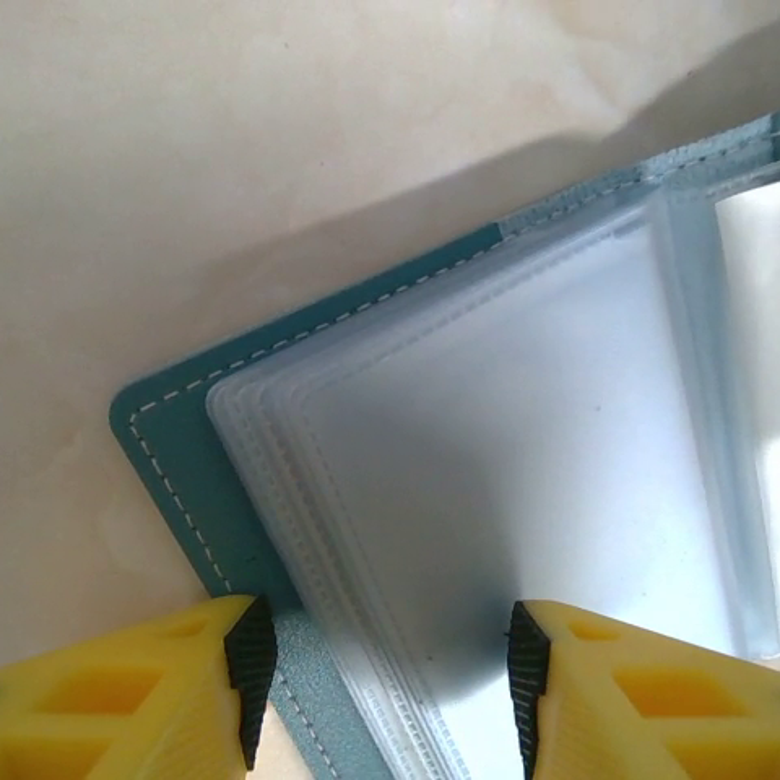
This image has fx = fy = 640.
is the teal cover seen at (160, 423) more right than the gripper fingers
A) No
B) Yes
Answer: A) No
